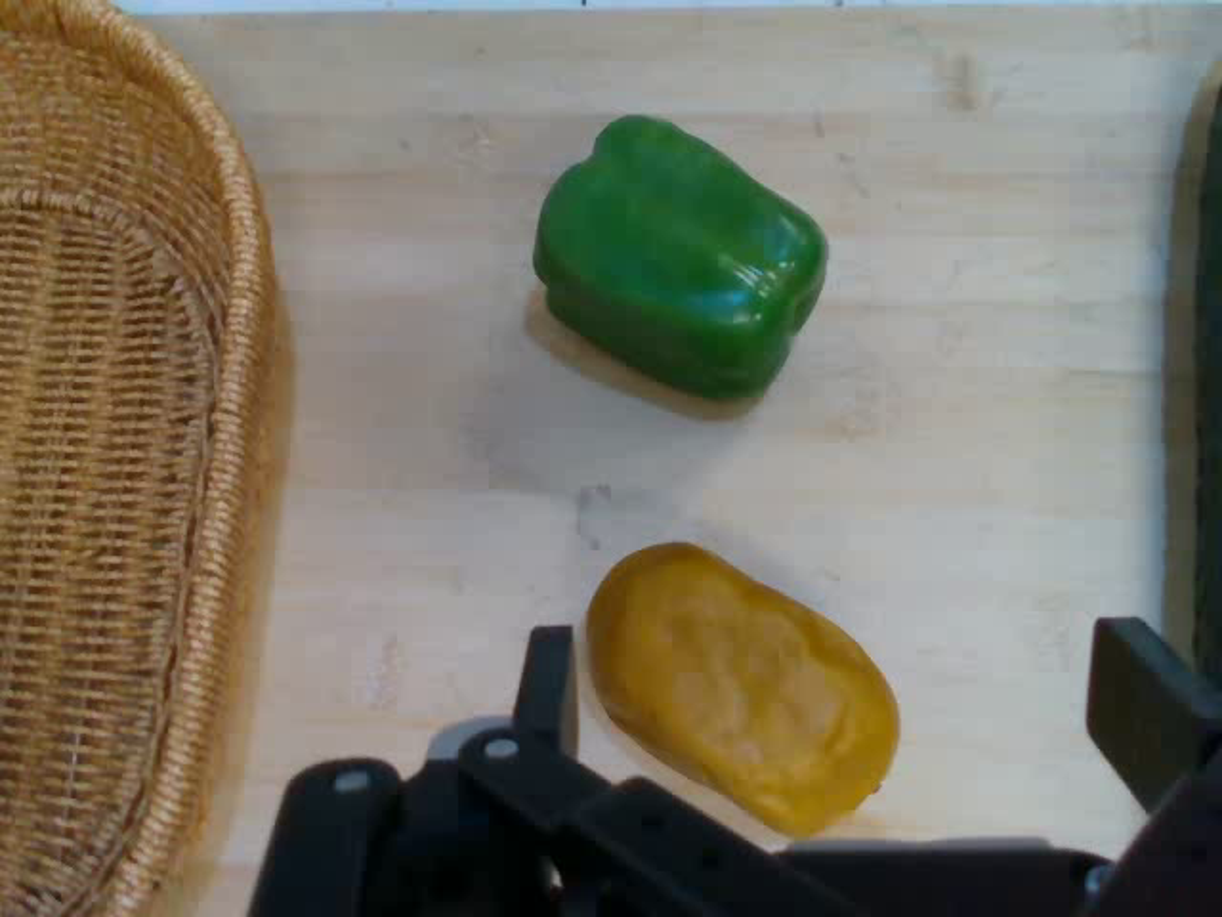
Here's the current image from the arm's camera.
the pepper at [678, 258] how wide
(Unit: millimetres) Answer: Approximately 86 millimetres.
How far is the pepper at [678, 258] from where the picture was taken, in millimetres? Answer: 340 millimetres.
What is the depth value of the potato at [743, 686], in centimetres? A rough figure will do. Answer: 31 centimetres.
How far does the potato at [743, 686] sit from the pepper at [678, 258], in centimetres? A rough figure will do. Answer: They're about 12 centimetres apart.
